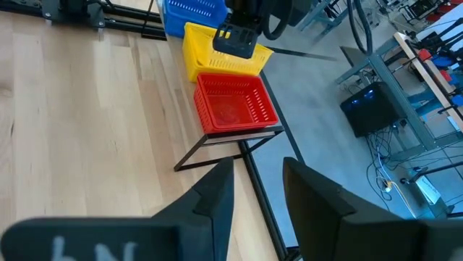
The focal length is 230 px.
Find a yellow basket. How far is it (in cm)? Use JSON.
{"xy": [205, 60], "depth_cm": 44.3}
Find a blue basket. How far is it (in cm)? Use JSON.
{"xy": [203, 11], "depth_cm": 60.2}
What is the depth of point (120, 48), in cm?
62.0
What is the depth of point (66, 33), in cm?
56.1
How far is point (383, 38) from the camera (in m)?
4.56
